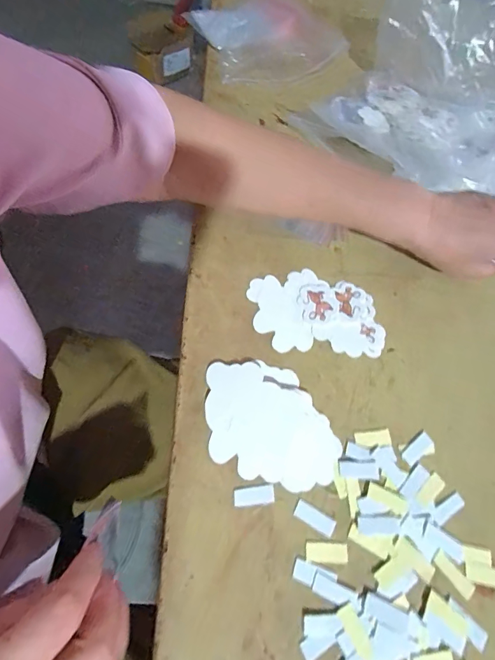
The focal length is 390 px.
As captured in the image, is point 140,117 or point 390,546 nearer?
point 140,117

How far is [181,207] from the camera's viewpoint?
1.203m

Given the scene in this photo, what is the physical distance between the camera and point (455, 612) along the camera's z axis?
0.902 ft

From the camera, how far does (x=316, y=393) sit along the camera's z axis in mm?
328

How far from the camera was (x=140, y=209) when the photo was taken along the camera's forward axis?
1.198 metres

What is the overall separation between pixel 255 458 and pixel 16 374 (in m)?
0.211

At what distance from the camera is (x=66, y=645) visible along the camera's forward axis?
8.63 inches

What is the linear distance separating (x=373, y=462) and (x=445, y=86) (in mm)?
477

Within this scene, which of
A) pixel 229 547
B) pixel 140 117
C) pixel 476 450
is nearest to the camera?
pixel 140 117

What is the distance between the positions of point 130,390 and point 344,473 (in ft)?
0.761

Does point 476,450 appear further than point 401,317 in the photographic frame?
No

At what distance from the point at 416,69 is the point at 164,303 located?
0.909 metres

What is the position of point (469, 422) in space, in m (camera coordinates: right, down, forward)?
(0.182, 0.073, 0.330)

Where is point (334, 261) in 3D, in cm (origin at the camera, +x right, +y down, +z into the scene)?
(8.7, -7.1, 37.7)

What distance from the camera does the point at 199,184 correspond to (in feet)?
1.004

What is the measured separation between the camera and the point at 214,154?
287 millimetres

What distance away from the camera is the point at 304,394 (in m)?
0.319

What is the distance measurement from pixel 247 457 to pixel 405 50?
0.518 meters

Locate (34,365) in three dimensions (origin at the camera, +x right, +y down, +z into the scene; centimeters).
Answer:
(-19.5, 2.9, 36.8)

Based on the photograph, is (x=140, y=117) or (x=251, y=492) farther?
(x=251, y=492)

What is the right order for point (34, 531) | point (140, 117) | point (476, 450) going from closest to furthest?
point (140, 117), point (476, 450), point (34, 531)

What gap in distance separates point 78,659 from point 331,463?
18.1cm

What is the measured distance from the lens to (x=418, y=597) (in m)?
0.276
